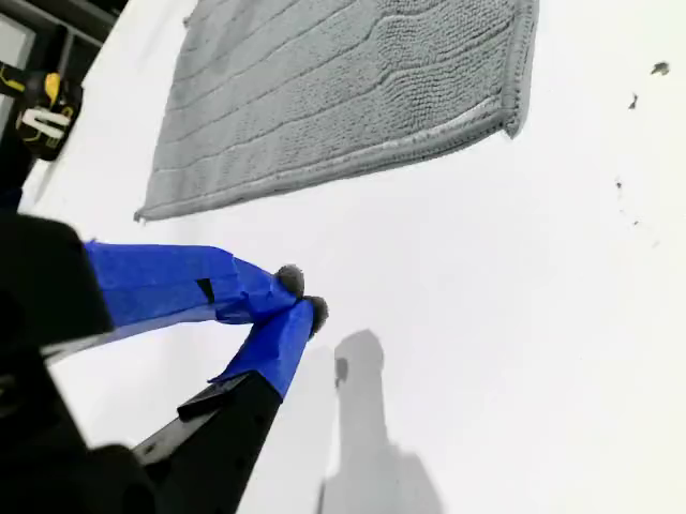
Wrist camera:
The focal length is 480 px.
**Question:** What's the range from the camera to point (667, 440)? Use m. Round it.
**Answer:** 0.09 m

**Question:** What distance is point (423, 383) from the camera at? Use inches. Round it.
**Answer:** 5 in

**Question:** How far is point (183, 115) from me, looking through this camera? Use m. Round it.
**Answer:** 0.31 m

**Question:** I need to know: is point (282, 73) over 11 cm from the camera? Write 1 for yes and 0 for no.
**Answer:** 1

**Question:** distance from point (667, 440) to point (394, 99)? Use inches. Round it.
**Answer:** 5 in

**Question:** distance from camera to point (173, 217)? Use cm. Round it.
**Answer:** 29 cm

